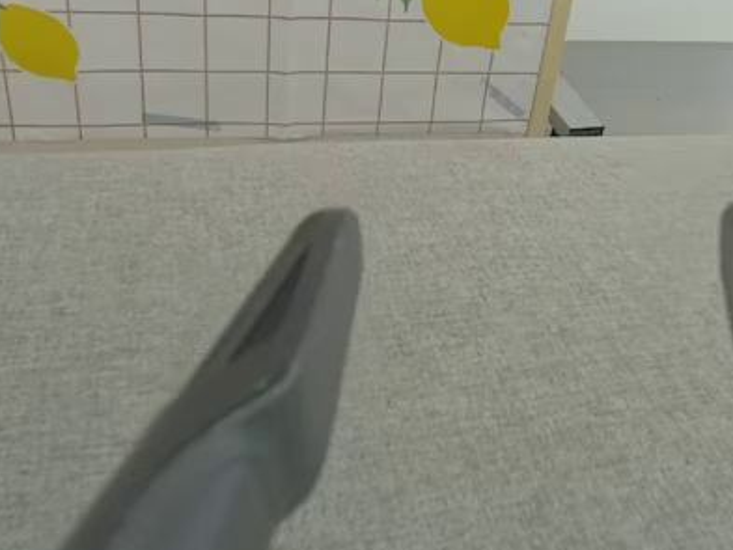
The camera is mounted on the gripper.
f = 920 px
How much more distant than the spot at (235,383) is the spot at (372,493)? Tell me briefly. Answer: Something like 7.8 cm.
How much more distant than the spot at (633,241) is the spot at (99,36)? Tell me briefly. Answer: Something like 49.3 cm.
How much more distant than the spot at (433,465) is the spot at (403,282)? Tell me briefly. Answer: Something like 4.5 cm.
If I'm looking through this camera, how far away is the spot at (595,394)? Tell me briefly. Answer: Approximately 18.3 cm.
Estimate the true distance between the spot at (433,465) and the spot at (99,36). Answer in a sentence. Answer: It comes to 64.0 cm.
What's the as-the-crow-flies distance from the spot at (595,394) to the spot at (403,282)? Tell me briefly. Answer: approx 5.3 cm
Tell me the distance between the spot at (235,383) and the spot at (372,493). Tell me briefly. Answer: Estimated: 8.4 cm.
